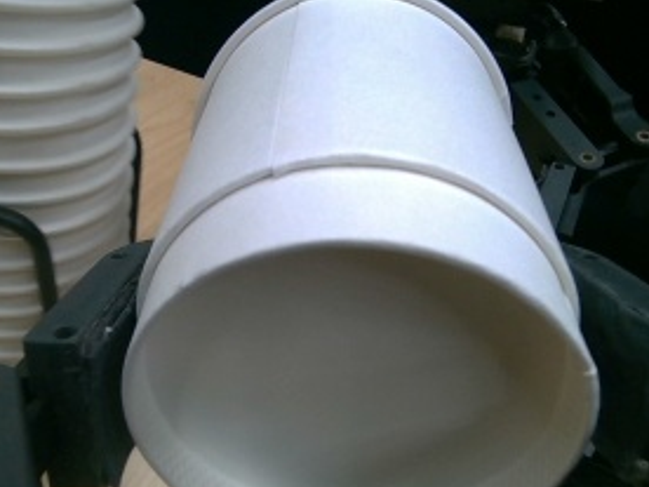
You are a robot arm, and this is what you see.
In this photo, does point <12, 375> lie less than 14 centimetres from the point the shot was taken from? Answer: yes
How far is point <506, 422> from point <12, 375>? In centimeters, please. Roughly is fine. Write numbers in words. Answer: seven centimetres
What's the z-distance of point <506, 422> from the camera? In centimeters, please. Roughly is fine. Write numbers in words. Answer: eight centimetres
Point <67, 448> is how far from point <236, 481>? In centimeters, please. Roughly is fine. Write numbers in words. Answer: three centimetres
